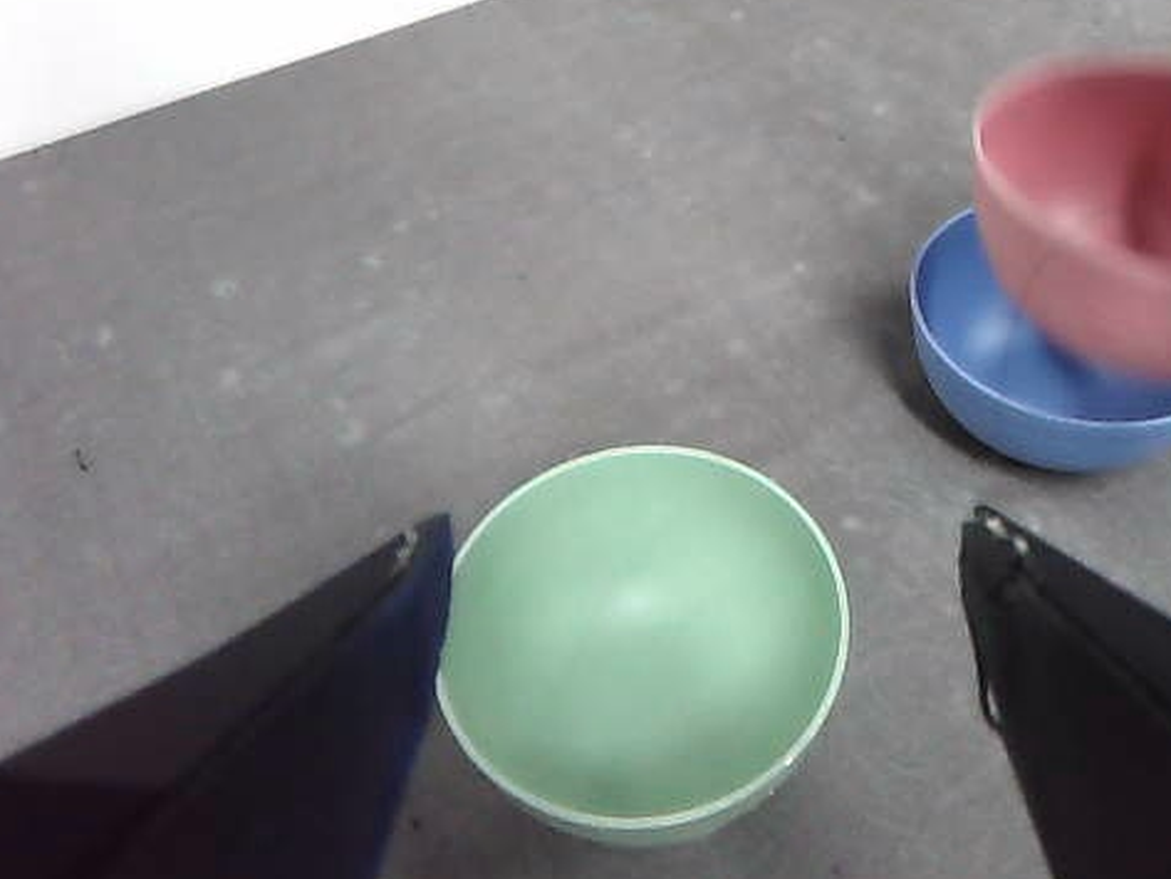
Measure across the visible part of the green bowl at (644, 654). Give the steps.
Actual size: about 14.7 cm
Edge pixels: (616, 844), (674, 449)
Apparent size = sqrt((674 - 616)^2 + (844 - 449)^2) = 399 px
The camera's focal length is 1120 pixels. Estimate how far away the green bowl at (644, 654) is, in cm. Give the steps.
Distance = focal length * actual size / apparent size = 1120 * 14.7 / 399 = 41.3 cm
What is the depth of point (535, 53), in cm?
78.1
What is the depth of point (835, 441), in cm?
54.5
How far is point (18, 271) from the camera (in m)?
0.644
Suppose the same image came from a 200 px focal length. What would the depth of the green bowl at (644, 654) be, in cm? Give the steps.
Distance = focal length * actual size / apparent size = 200 * 14.7 / 399 = 7.4 cm
